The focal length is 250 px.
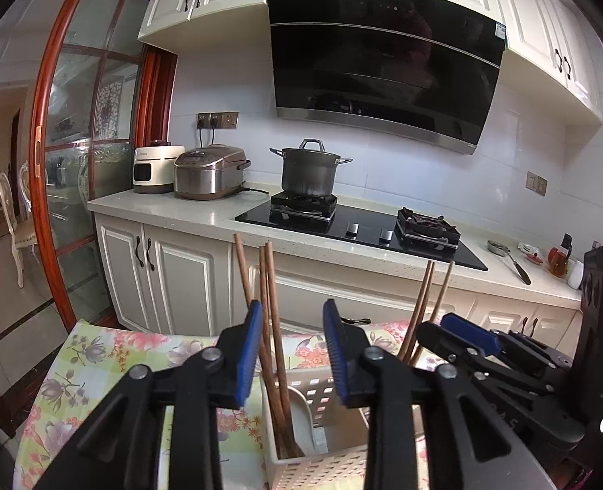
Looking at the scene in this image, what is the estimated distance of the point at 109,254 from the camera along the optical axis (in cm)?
87.8

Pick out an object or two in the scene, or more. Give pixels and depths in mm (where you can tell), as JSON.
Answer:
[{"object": "pot", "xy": [310, 168], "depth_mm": 789}, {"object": "glass sliding door", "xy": [81, 163]}, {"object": "black hob", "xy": [367, 231], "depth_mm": 756}, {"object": "counter", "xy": [198, 211], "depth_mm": 786}, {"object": "rice cooker", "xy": [210, 173], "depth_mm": 870}, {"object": "white perforated utensil holder", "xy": [314, 464]}]

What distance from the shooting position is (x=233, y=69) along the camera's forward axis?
40.63 inches

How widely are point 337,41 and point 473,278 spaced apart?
2.991 ft

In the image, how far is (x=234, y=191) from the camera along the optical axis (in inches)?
41.33

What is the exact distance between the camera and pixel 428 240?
2.470 feet

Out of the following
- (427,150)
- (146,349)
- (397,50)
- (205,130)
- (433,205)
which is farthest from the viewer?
(205,130)

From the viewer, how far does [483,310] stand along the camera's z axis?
0.587 m

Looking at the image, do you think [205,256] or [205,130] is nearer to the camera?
[205,256]

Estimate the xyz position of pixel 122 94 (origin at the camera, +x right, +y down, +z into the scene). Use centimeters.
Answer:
(-98.7, -84.6, 91.7)

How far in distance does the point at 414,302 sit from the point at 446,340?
0.555 meters

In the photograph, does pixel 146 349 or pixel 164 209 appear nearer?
pixel 146 349

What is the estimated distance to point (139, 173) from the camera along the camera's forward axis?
3.033 ft

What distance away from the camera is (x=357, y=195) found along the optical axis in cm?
113.3

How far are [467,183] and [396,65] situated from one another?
2.109 ft

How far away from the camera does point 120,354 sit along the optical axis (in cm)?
29.8

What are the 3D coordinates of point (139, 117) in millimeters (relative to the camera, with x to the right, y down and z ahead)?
(-926, -740, 1069)

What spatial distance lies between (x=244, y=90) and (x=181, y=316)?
111.0cm
